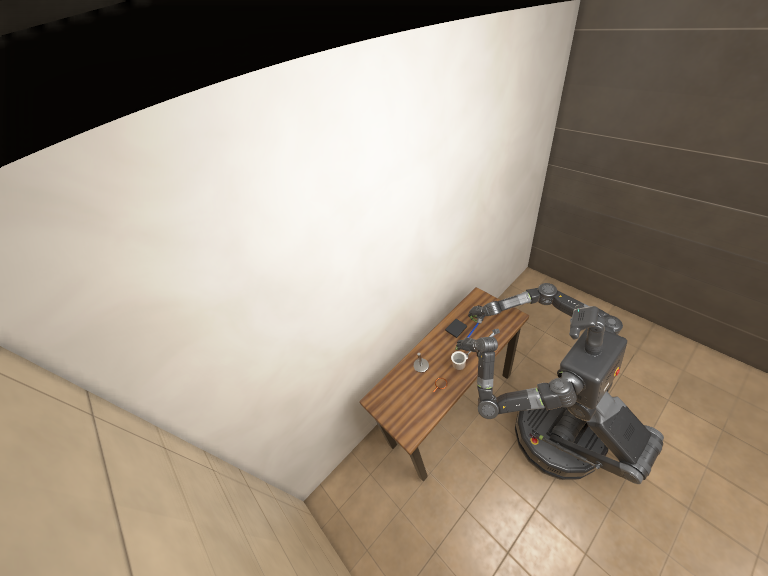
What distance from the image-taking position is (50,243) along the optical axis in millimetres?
772

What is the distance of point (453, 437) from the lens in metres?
2.39

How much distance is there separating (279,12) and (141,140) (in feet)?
3.36

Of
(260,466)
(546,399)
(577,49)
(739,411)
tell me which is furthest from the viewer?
(739,411)

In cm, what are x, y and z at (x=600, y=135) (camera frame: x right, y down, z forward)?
(142.4, -100.3, 214.6)

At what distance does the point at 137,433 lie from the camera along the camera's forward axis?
1.05 meters

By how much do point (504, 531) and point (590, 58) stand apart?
2887 mm

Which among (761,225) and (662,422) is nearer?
(761,225)

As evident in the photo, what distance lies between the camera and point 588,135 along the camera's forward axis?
86.49 inches

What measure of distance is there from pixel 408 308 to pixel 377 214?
766mm

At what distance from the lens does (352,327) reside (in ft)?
5.74

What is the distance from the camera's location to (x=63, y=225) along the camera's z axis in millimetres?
773

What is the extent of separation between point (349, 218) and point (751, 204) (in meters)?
2.24

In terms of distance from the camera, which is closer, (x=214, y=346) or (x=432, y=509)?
(x=214, y=346)

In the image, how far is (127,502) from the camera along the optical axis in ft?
2.56

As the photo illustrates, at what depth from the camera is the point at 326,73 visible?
3.397ft

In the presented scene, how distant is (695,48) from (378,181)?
1742 mm

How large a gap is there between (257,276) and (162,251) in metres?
0.32

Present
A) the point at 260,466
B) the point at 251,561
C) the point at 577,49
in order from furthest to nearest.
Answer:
the point at 577,49, the point at 260,466, the point at 251,561

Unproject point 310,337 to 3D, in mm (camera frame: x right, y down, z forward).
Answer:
(-350, 236, 1555)

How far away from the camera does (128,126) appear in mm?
772

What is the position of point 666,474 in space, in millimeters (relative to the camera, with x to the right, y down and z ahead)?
(1752, 1157, 2023)
